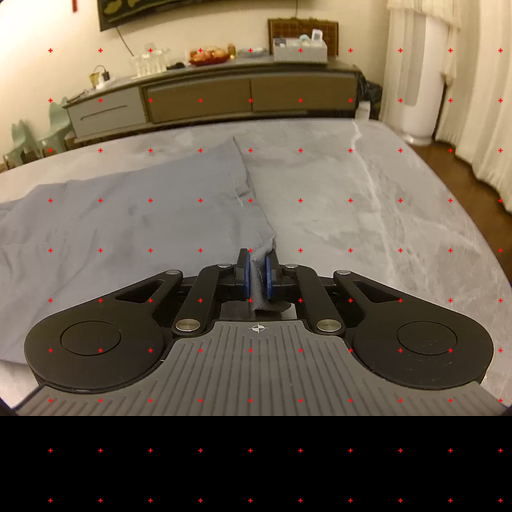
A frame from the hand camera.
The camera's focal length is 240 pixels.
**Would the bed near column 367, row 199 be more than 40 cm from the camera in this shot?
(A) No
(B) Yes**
A

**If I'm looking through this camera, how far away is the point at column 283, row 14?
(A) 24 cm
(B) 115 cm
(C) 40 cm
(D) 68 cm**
B

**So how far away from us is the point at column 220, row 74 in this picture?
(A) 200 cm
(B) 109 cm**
B

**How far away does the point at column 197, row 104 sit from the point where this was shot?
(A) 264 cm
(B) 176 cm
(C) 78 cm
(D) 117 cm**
D

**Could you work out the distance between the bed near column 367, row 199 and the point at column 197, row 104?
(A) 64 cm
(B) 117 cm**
B

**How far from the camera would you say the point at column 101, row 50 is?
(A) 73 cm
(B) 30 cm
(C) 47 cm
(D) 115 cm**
D

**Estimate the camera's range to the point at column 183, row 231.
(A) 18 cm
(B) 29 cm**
A

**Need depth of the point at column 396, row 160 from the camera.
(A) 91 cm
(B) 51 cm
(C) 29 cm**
C

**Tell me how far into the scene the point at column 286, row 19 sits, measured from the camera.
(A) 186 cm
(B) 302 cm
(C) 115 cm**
C

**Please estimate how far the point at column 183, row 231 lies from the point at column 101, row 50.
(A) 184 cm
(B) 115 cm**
A

